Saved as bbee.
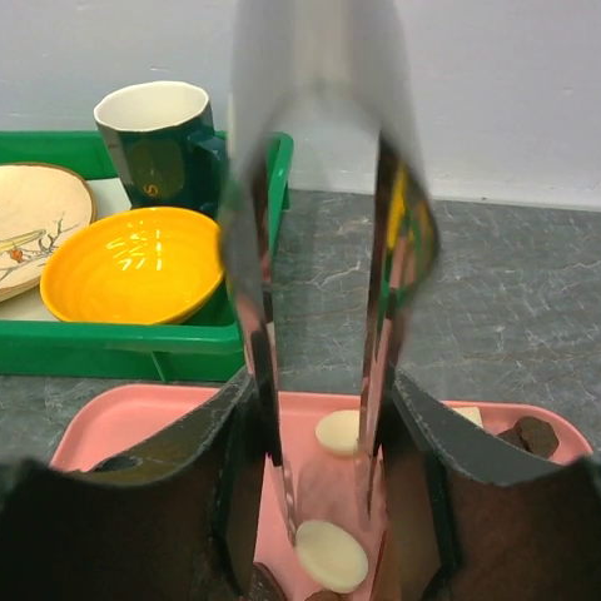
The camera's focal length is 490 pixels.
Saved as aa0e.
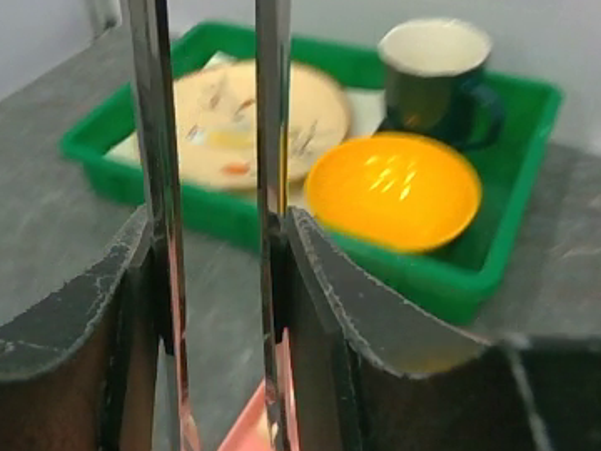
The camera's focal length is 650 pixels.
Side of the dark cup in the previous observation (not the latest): left.
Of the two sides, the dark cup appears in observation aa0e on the right.
